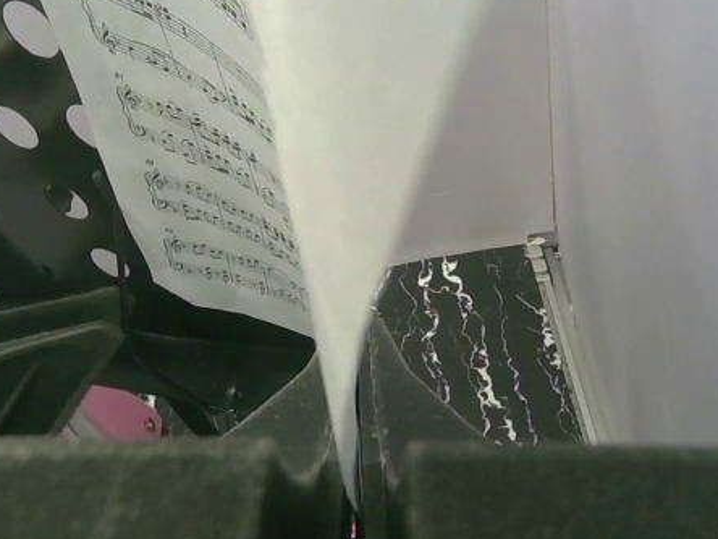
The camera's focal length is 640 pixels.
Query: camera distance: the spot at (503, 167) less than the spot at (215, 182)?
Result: Nope
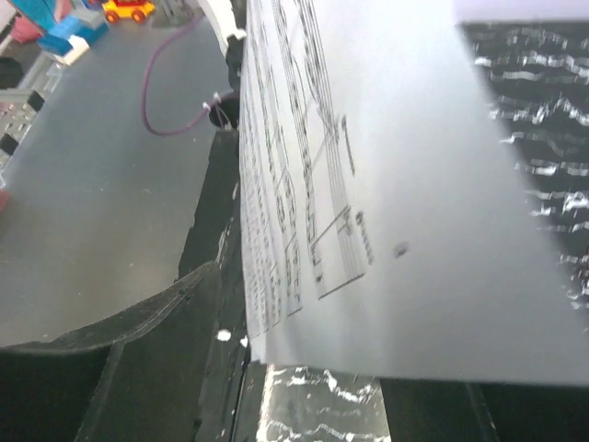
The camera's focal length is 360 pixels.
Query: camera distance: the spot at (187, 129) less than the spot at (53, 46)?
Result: Yep
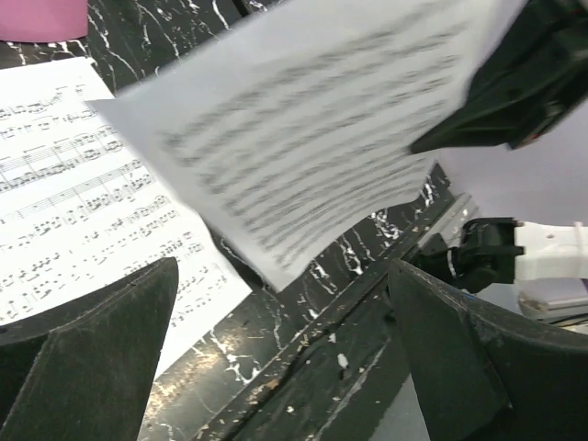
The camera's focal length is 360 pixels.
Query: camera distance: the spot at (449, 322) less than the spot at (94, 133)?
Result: Yep
